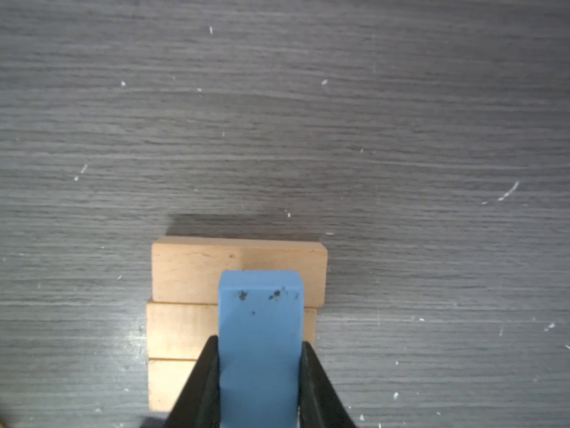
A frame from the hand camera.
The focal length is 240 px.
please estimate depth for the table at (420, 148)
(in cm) around 11.2 centimeters
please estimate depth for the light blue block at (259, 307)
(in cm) around 7.5 centimeters
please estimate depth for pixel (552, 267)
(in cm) around 12.4 centimeters
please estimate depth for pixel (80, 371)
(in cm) around 11.6 centimeters
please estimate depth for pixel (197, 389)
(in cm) around 6.9 centimeters
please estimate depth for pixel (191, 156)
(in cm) around 10.6 centimeters
